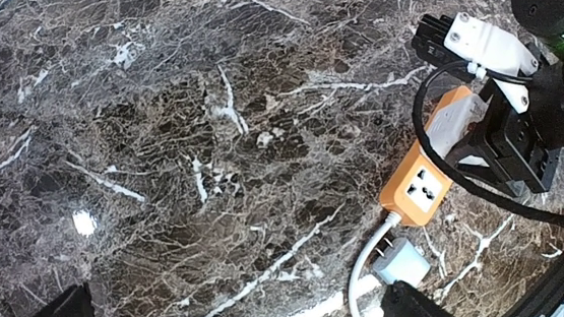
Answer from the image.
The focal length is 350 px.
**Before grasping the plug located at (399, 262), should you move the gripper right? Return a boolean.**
True

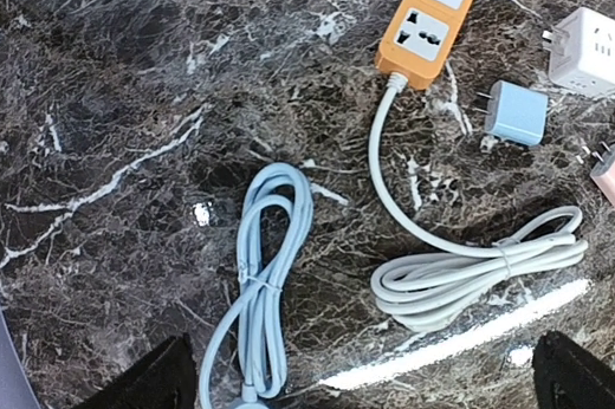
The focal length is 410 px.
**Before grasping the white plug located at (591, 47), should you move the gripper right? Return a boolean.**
True

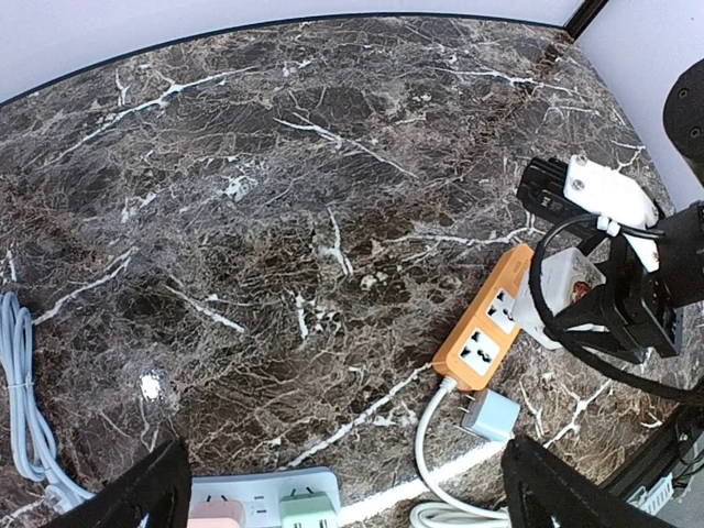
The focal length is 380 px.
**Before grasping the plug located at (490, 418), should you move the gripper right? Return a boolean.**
True

